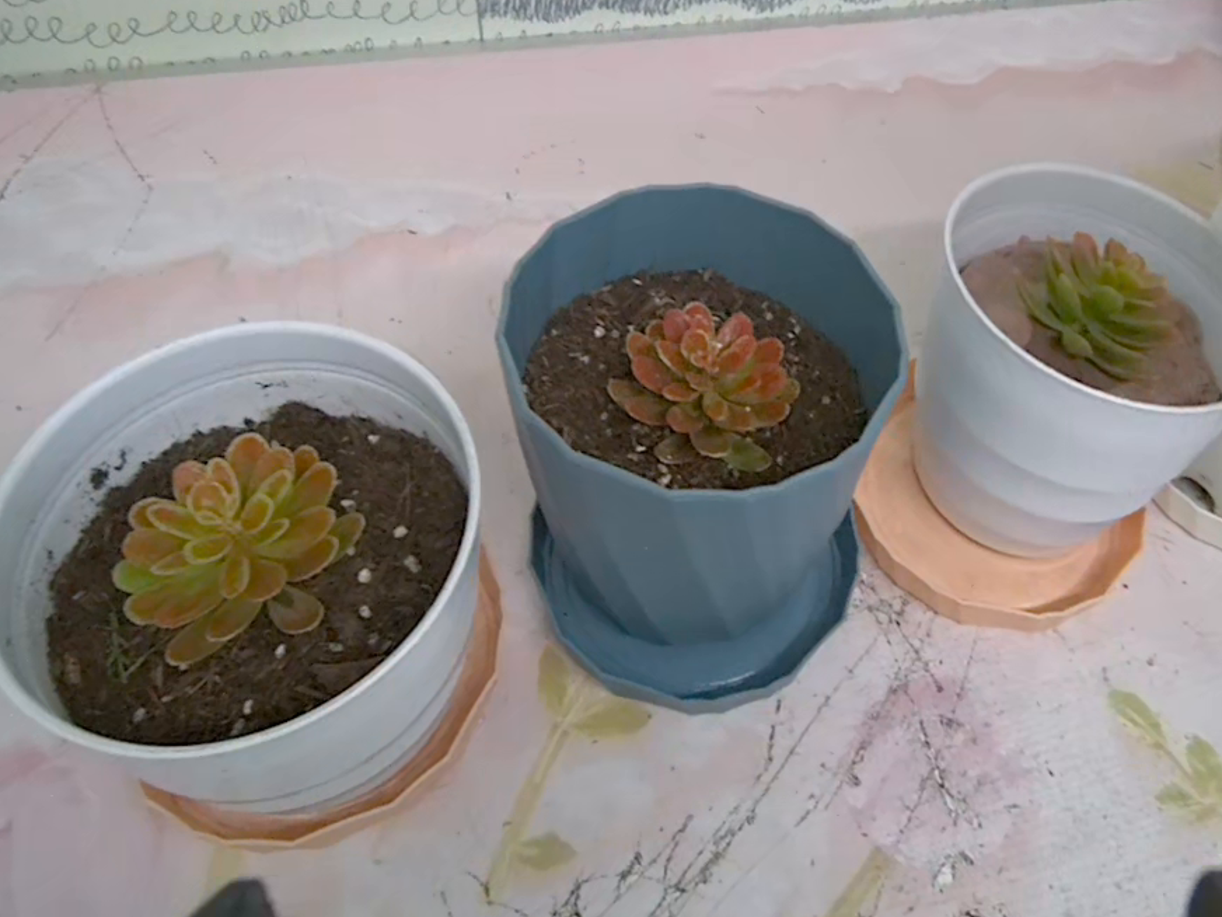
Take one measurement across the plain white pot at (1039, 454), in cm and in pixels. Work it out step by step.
Actual size ≈ 12.1 cm
Edges: (944, 238), (1180, 470)
Apparent size = √((1180 - 944)² + (470 - 238)²) = 331 px
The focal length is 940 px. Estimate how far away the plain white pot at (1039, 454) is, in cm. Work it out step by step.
Distance = focal length · actual size / apparent size = 940 · 12.1 / 331 = 34.4 cm
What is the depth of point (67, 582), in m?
0.275
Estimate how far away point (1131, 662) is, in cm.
39.4
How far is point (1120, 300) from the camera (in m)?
0.349
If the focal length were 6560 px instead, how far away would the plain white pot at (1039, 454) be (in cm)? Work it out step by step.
Distance = focal length · actual size / apparent size = 6560 · 12.1 / 331 = 239.8 cm
